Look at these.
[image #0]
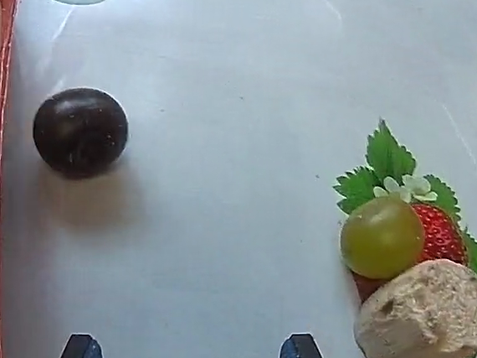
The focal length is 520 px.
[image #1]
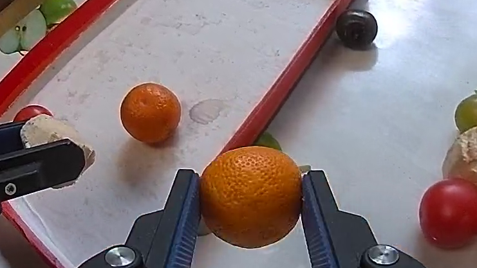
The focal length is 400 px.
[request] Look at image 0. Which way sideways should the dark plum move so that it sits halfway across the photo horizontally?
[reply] right
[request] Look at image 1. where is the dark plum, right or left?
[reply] right
